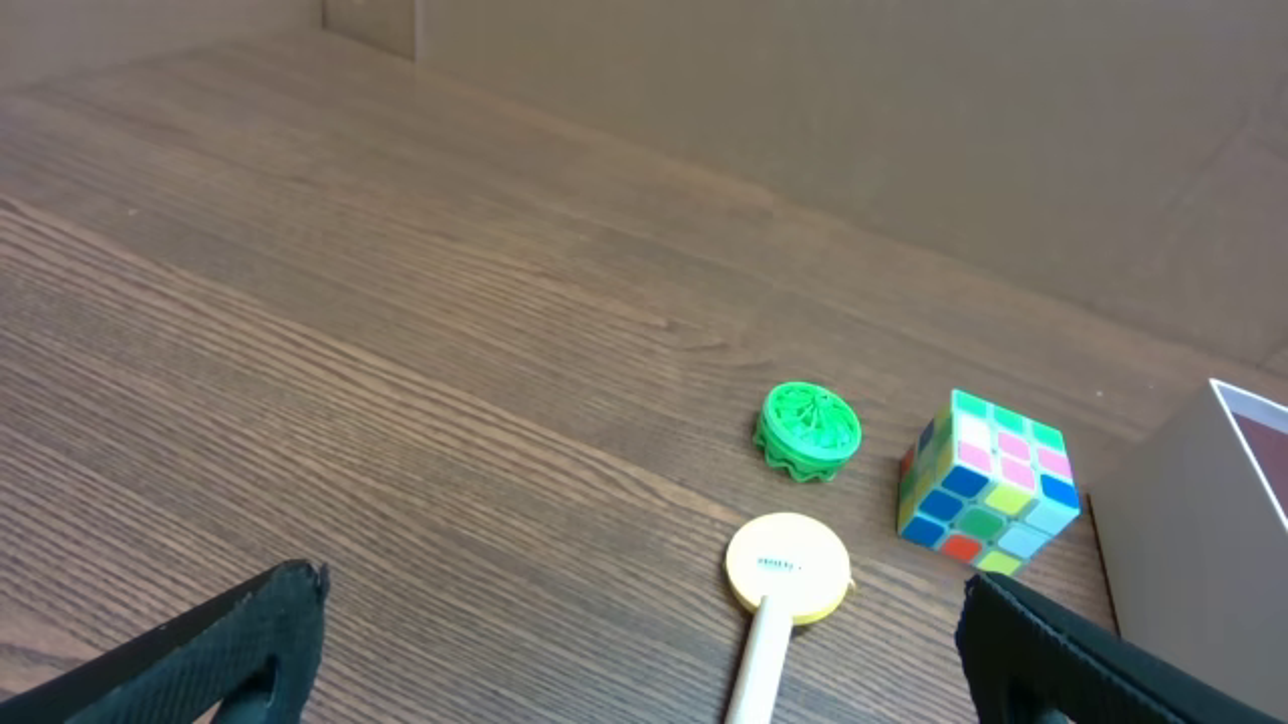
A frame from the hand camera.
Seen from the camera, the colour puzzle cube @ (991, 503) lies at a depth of 289mm.
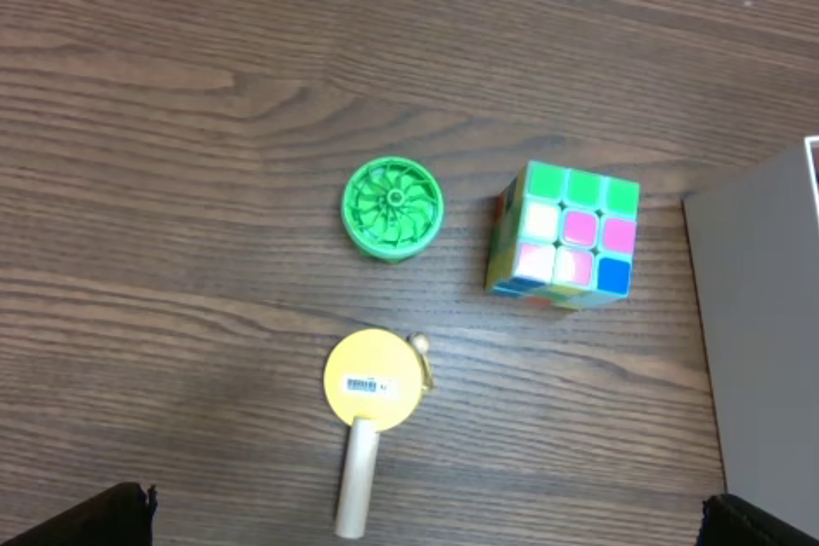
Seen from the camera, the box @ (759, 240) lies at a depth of 269mm.
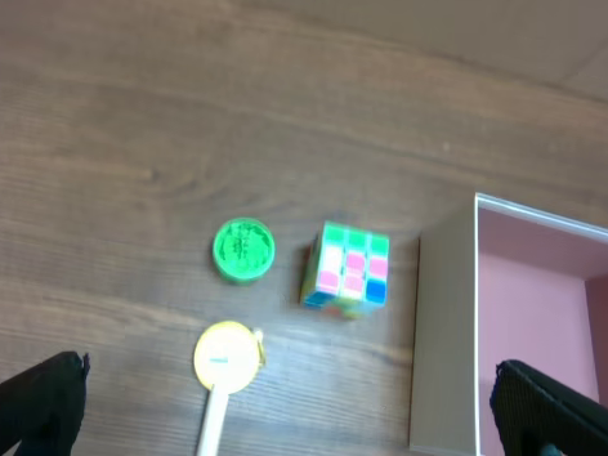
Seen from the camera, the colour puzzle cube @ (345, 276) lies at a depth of 322mm.
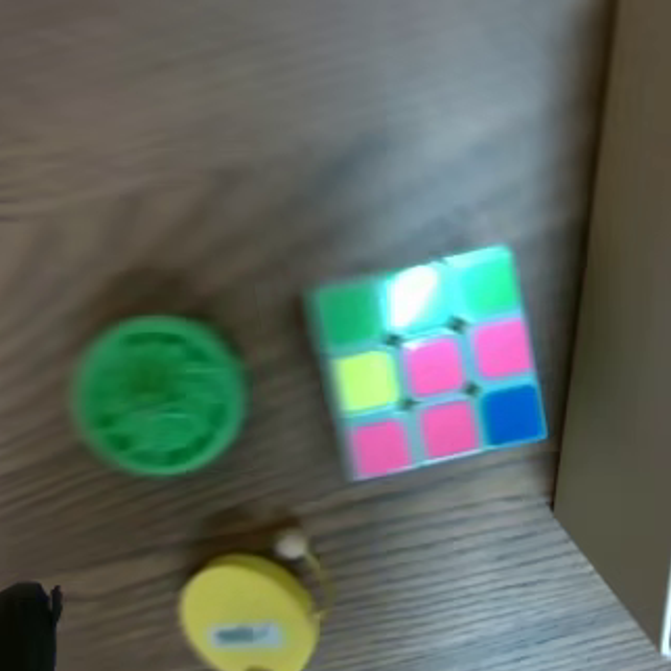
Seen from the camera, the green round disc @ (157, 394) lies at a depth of 218mm.
